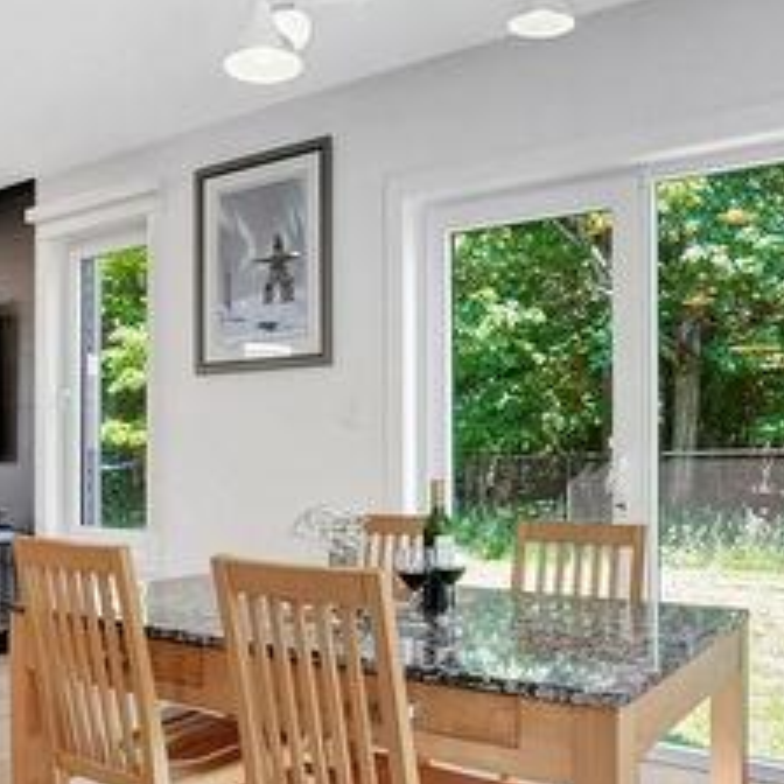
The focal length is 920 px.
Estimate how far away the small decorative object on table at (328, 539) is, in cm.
220.3
